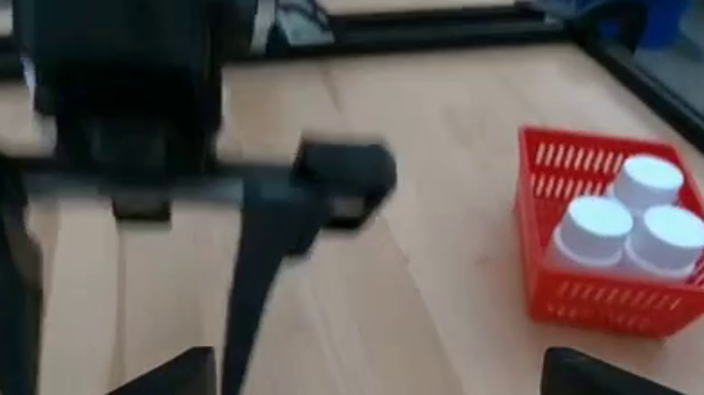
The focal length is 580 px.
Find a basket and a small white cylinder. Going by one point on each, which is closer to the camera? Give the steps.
Basket: at (573, 159), depth ~ 42.9 cm
Small white cylinder: at (648, 183), depth ~ 35.1 cm
Depths: 35.1 < 42.9
Closer: small white cylinder
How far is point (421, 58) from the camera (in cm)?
61.7
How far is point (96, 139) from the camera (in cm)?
19.8
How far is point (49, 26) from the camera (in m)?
0.149
